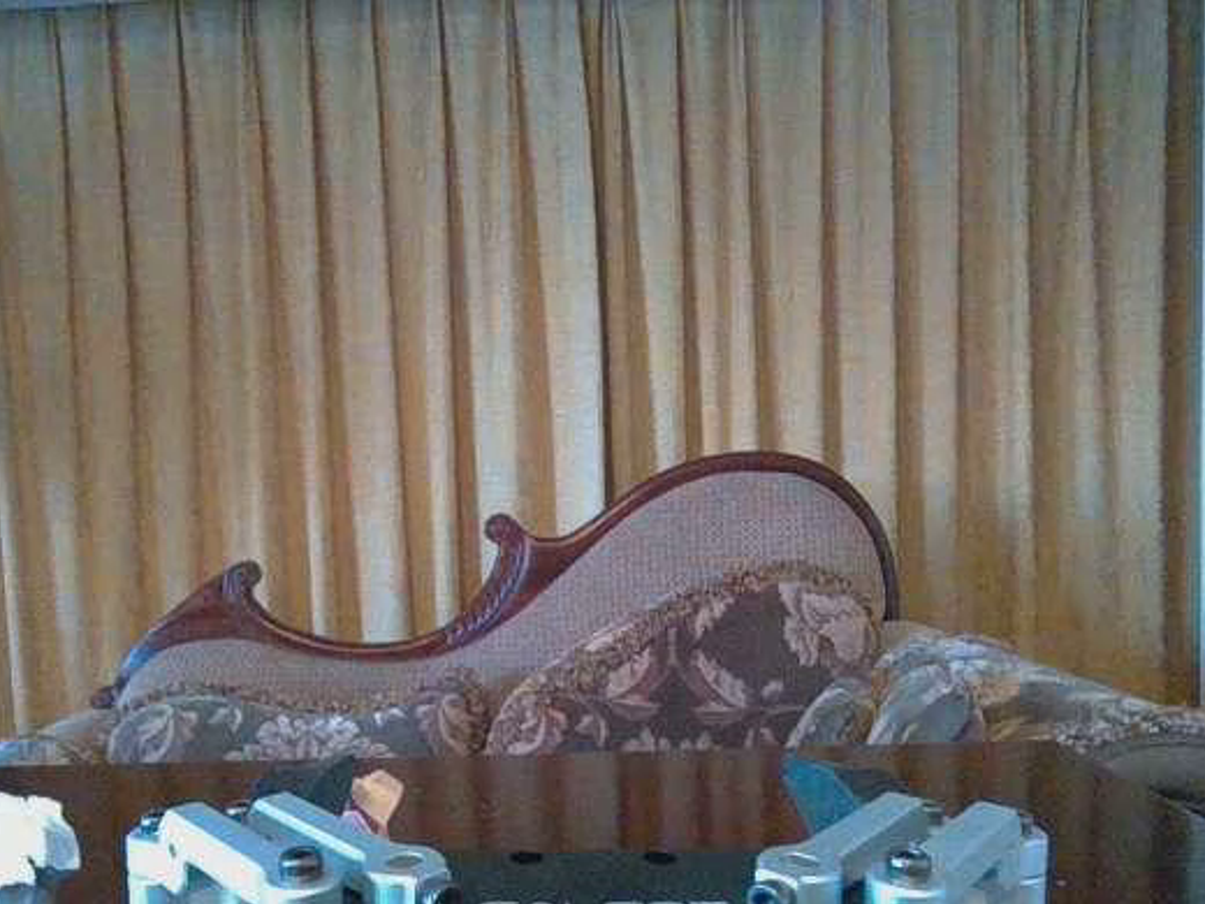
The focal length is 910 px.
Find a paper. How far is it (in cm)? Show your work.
Pixel: (24, 835)
Edges: (0, 794), (32, 884)
Apparent size = sqrt((32 - 0)^2 + (884 - 794)^2) = 96 px
Real size: about 5.6 cm
Depth = focal length * real size / apparent size = 910 * 5.6 / 96 = 53.1 cm
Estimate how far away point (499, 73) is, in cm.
236.5
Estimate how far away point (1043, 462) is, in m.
2.407
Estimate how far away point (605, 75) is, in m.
2.369
